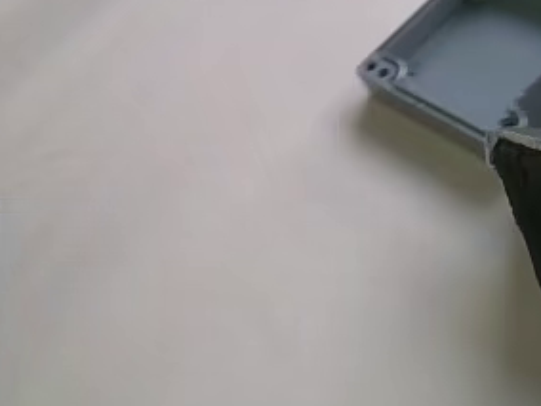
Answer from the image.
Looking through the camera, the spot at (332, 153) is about 27.8cm away.
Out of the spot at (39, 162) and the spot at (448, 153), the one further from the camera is the spot at (39, 162).
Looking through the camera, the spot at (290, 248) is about 26.3cm away.
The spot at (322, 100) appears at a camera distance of 29.5cm.
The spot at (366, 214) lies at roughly 25.7cm from the camera.
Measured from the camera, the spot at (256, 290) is 25.8cm away.
